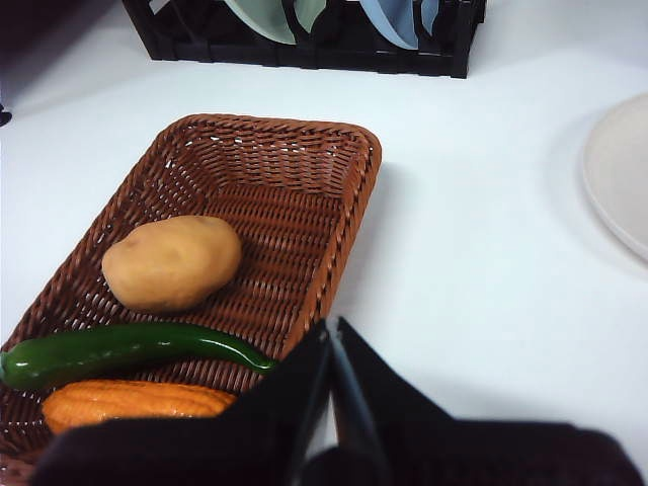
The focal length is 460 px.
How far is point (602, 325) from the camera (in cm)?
29.9
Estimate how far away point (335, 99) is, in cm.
49.5
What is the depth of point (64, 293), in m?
0.299
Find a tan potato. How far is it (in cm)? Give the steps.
Location: (172, 262)
Endpoints: (162, 219), (184, 309)
Apparent span = sqrt((184 - 162)^2 + (309 - 219)^2) = 93 px
Physical span: about 6.3 cm
Distance from the camera = focal length * physical span / apparent span = 460 * 6.3 / 93 = 31.2 cm
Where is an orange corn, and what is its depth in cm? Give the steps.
Location: (133, 402)
Endpoints: (41, 410), (218, 390)
Apparent span = sqrt((218 - 41)^2 + (410 - 390)^2) = 178 px
Physical span: about 9.7 cm
Distance from the camera = focal length * physical span / apparent span = 460 * 9.7 / 178 = 25.1 cm
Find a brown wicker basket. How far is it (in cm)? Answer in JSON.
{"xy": [304, 192], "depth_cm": 39.6}
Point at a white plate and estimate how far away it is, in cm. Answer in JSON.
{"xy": [619, 171], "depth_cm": 36.5}
